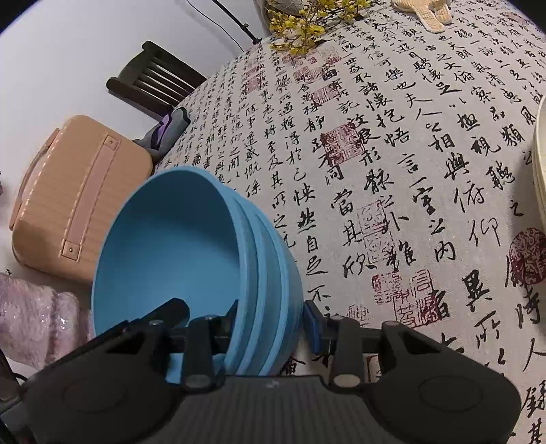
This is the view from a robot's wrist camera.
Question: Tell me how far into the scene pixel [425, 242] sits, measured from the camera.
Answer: Roughly 158 mm.

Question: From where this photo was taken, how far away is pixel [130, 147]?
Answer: Roughly 448 mm.

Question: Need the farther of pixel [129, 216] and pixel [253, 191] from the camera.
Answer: Pixel [253, 191].

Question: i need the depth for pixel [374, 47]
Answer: Roughly 251 mm.

